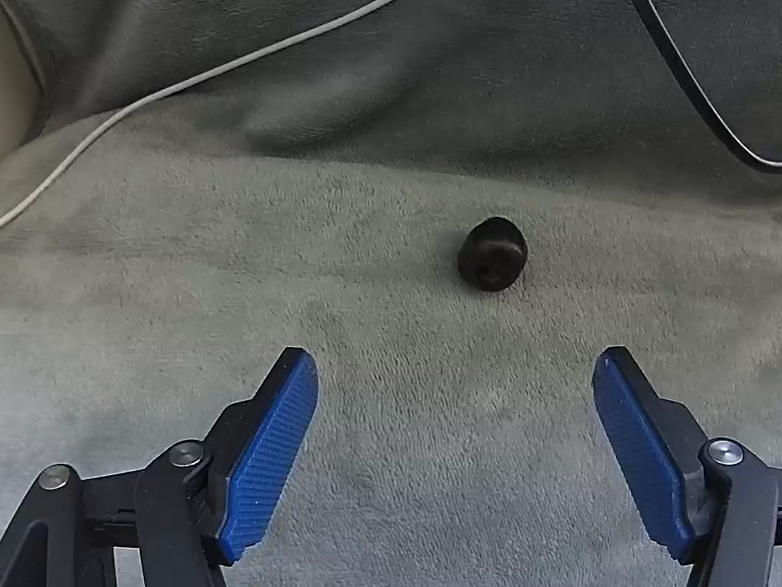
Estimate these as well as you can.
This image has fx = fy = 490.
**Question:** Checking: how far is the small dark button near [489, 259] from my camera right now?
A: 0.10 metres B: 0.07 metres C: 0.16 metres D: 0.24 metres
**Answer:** C

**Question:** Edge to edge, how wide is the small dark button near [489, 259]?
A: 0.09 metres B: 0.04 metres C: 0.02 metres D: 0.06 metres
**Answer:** C

